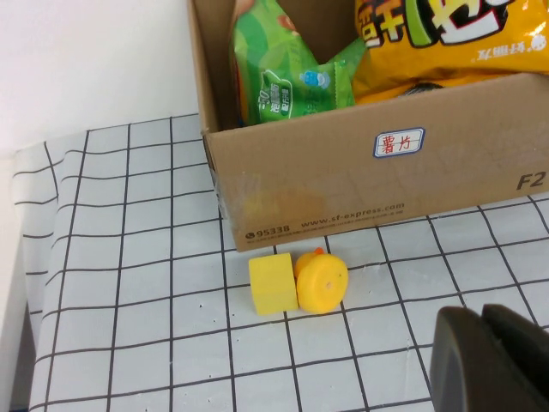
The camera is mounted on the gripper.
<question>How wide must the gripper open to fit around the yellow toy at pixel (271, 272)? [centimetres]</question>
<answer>3.4</answer>
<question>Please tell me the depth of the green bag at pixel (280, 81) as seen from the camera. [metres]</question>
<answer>0.397</answer>
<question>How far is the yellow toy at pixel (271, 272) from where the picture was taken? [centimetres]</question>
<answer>42.2</answer>
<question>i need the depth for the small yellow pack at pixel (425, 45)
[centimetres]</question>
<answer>38.4</answer>
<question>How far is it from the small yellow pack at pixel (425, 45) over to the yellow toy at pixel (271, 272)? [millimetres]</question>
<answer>210</answer>
